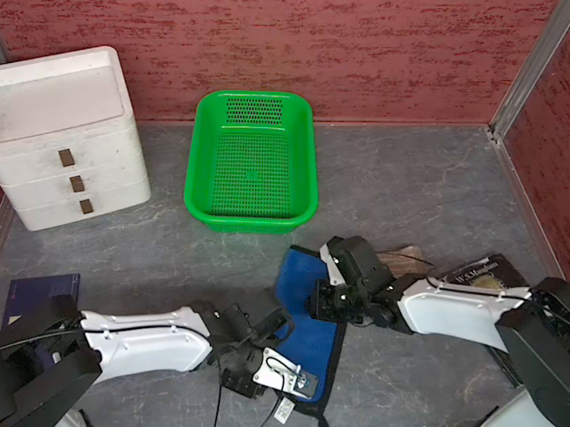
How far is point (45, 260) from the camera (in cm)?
99.6
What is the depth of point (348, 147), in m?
1.20
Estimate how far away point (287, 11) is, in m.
1.02
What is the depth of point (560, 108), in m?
1.04
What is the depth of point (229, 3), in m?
1.00
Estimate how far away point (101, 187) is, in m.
0.99
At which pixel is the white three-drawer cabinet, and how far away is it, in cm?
(59, 131), 88.0 cm
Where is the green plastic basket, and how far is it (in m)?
(252, 158), 1.152 m
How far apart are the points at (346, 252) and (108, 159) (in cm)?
48.0
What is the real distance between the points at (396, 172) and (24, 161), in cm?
79.9
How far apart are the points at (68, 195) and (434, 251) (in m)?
0.76
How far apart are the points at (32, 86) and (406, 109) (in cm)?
87.0
